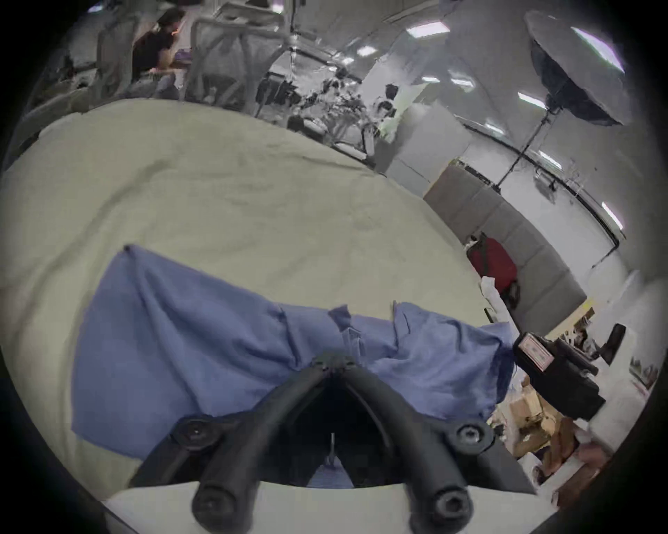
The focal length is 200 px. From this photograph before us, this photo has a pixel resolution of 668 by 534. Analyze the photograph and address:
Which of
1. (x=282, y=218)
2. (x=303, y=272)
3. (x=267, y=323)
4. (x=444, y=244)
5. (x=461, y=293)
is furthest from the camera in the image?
(x=444, y=244)

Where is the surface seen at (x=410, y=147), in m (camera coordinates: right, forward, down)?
(1.179, 2.584, -1.886)

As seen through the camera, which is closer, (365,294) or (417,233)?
(365,294)

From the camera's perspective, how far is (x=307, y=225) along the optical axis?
0.934ft

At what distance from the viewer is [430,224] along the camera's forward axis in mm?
784

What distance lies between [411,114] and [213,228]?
12.618 ft

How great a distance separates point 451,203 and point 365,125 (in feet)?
7.212

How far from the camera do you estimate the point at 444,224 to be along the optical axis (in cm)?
99.2

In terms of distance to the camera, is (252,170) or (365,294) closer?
(365,294)

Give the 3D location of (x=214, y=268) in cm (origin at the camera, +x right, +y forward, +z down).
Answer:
(-11.0, 16.1, 0.1)

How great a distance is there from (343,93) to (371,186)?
3.090 m

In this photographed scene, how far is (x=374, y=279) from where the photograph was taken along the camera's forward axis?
27.7cm

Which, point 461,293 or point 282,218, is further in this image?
point 461,293

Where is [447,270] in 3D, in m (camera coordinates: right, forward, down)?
(0.319, 0.500, 0.008)

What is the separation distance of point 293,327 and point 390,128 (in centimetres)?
382.9

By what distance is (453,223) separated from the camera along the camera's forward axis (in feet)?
3.248

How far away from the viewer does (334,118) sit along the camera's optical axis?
2871mm

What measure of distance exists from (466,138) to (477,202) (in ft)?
9.024

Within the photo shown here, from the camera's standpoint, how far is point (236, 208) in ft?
0.756

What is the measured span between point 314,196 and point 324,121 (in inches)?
139.26

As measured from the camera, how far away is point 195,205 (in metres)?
0.195

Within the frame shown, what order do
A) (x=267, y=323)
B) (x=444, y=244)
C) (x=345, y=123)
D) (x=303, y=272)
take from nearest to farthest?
1. (x=267, y=323)
2. (x=303, y=272)
3. (x=444, y=244)
4. (x=345, y=123)

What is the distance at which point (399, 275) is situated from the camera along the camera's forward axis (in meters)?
0.326
